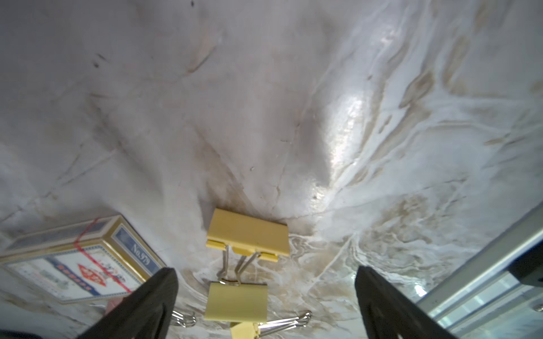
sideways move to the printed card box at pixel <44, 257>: Left by 14.2 cm
